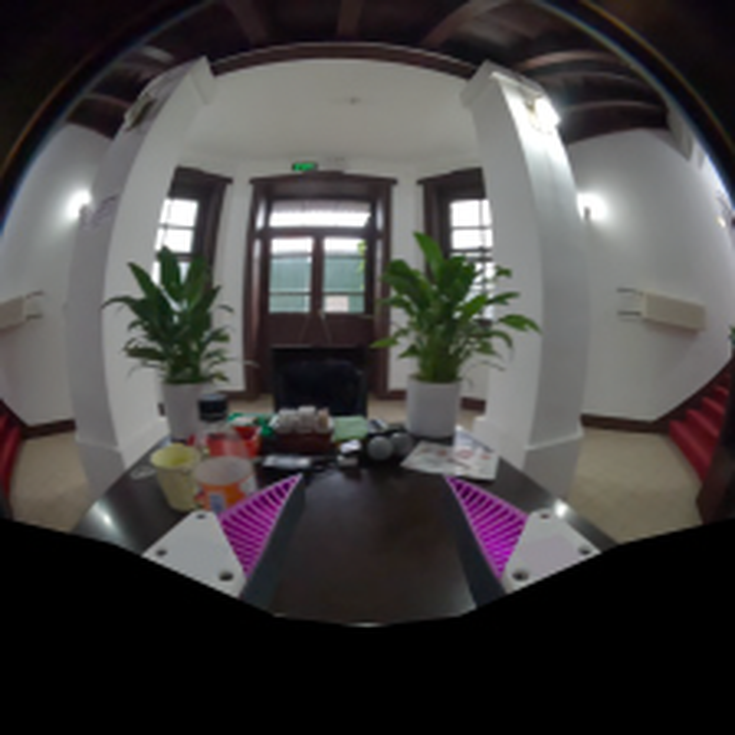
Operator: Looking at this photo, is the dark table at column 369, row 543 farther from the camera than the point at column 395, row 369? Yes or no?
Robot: No
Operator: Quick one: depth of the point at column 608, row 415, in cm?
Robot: 229.3 centimetres
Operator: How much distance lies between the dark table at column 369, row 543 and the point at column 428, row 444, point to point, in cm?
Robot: 39.6 centimetres
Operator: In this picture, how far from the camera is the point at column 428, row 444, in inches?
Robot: 28.3 inches
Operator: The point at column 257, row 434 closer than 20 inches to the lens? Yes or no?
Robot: No
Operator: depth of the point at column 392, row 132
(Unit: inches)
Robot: 94.1 inches
